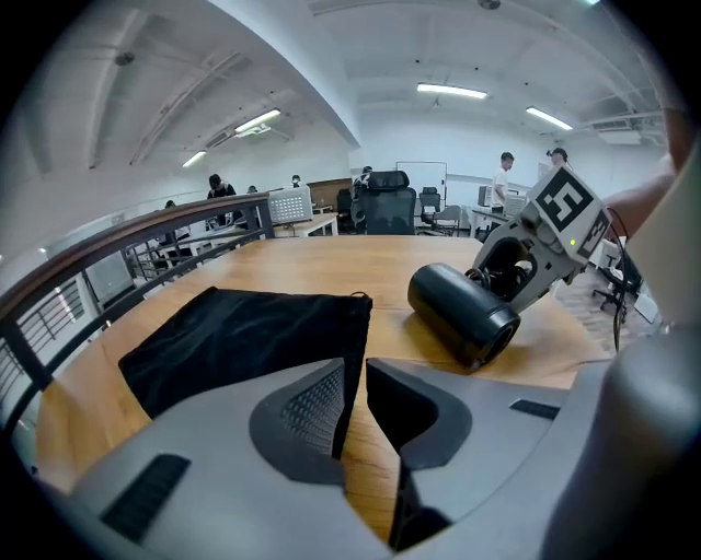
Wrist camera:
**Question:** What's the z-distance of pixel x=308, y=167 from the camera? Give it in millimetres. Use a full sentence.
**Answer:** Pixel x=308, y=167 is at a depth of 3849 mm.

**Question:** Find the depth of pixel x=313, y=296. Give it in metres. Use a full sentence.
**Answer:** Seen from the camera, pixel x=313, y=296 lies at a depth of 0.243 m.

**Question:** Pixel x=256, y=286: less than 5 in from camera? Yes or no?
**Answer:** No

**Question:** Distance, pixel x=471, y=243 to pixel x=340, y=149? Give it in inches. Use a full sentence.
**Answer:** The distance separating pixel x=471, y=243 and pixel x=340, y=149 is roughly 173.5 in.

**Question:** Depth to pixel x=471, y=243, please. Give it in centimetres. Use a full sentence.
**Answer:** The camera sees pixel x=471, y=243 at a depth of 51.5 cm.

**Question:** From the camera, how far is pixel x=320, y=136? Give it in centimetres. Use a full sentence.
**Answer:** Pixel x=320, y=136 is at a depth of 343.3 cm.

